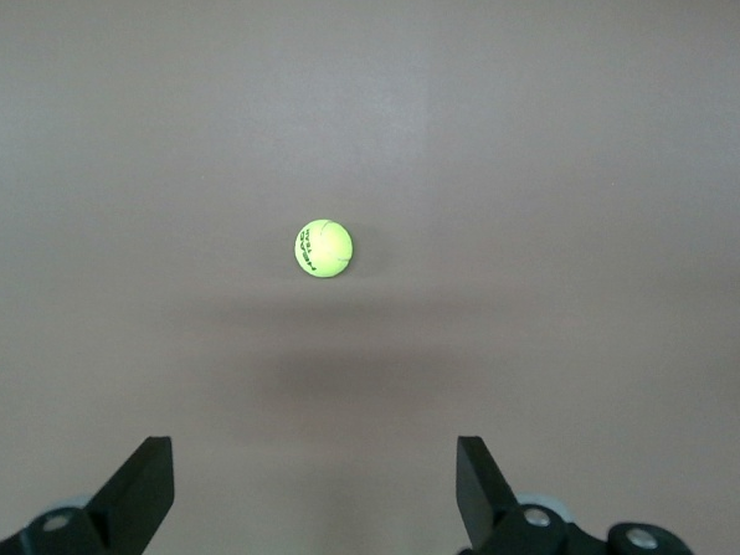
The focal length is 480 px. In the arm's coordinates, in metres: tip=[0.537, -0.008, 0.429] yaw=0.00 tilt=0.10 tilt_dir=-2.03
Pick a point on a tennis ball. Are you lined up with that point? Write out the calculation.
Tennis ball: at (324, 247)
Spot straight below the gripper: (353, 251)
Gap right in the picture ≈ -0.031 m
Gap up in the picture ≈ 0.014 m
Picture right, in the arm's axes = (cos(yaw), sin(yaw)) = (cos(0.00), sin(0.00)) = (1.000, 0.000)
Picture up, in the arm's axes = (-sin(yaw), cos(yaw)) = (0.000, 1.000)
Move = gap right × picture right + gap up × picture up = -0.031 × (1.000, 0.000) + 0.014 × (0.000, 1.000) = (-0.031, 0.014) m
Target = tip + move = (0.537, -0.008) + (-0.031, 0.014) = (0.506, 0.006) m
Distance to move = √((-0.031)² + 0.014²) = 0.034 m
Lined up (within 0.02 m)? 0.034 ≥ 0.02, so no
